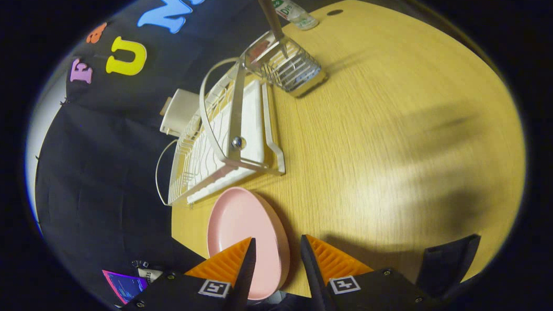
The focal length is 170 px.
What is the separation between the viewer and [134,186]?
84.5cm

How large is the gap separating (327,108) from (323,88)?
0.046 m

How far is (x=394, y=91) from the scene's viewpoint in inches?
5.71

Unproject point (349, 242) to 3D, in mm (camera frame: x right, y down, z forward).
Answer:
(68, 91, 129)

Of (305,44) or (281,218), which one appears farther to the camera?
(305,44)

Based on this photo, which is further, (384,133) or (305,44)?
(305,44)

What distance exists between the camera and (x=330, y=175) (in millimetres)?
174

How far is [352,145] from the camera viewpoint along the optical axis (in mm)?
167

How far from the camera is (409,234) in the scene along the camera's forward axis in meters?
0.093

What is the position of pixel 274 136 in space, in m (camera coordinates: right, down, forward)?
(-0.003, -0.033, 0.265)

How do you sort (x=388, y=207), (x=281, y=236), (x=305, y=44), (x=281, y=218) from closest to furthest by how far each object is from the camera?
(x=388, y=207), (x=281, y=236), (x=281, y=218), (x=305, y=44)

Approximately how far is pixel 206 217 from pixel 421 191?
1.343ft

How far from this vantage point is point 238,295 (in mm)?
58

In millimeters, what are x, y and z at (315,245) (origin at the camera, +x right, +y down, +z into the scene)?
(31, 79, 114)

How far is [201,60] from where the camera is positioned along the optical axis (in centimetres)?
62.5

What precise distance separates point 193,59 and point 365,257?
3.023 ft

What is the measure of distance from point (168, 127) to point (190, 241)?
48.4 centimetres

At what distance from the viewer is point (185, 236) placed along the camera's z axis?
1.440 ft

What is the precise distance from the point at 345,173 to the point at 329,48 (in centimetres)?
26.9

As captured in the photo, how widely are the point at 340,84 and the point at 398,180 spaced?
16.4 cm

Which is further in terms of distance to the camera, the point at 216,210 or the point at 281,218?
the point at 216,210

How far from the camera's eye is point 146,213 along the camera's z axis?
84.4 centimetres

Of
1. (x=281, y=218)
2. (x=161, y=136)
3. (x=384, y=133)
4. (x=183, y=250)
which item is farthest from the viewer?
(x=161, y=136)
